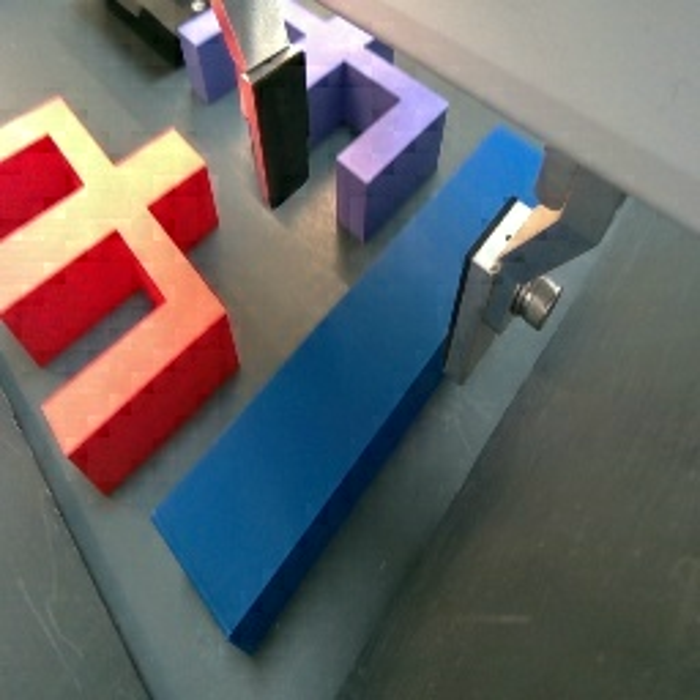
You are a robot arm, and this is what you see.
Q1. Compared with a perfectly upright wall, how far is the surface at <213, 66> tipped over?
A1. Around 0 degrees

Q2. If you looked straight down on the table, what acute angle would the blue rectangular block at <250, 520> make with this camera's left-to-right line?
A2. Around 48 degrees

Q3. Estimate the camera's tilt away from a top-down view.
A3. Around 34 degrees

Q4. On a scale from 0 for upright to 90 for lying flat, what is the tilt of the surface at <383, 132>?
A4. Around 89 degrees

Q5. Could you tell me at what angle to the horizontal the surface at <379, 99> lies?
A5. Around 89 degrees

